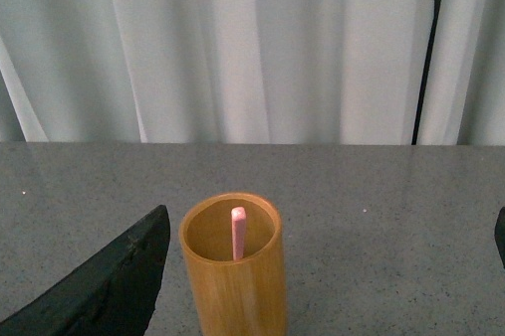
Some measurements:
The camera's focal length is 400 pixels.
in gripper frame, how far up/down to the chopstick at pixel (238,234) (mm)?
Go 105 mm down.
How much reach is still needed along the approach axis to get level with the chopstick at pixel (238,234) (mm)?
I'd say 99 mm.
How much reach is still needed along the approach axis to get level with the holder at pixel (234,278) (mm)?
I'd say 120 mm.
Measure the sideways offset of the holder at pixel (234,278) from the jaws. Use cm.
It comes to 5.1 cm to the left.
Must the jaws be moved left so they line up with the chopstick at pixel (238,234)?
Yes.
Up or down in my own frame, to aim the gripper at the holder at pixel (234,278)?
Go down.
